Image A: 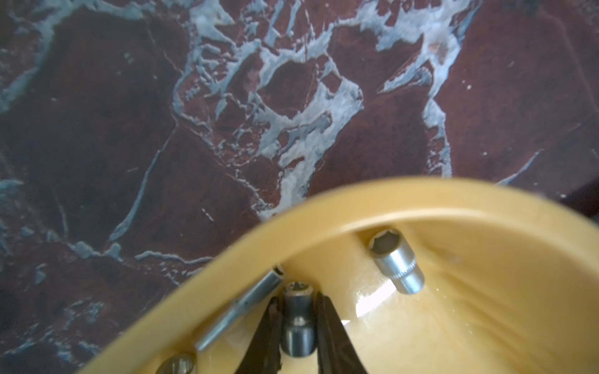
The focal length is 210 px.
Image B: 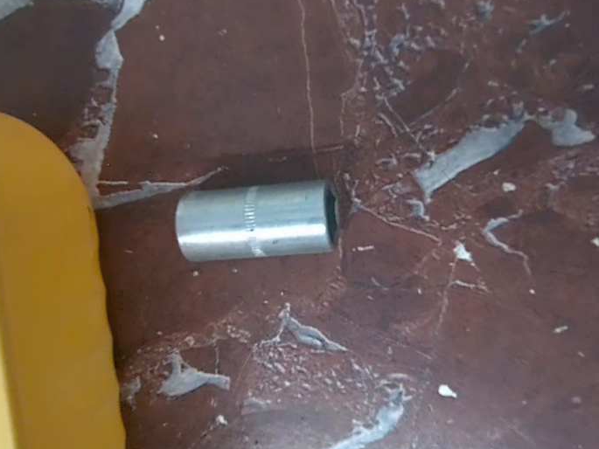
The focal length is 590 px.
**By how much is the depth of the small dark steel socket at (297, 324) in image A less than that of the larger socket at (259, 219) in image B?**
8.6 cm

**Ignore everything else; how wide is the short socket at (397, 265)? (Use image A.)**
about 1.5 cm

